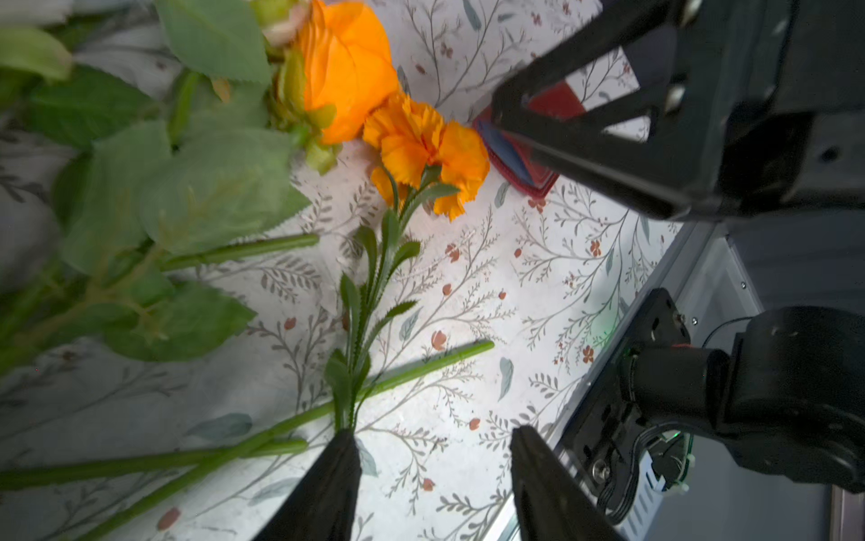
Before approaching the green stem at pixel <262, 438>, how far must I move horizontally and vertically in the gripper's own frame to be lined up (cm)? left: 8 and down: 4
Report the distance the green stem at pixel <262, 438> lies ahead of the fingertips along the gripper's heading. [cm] 3
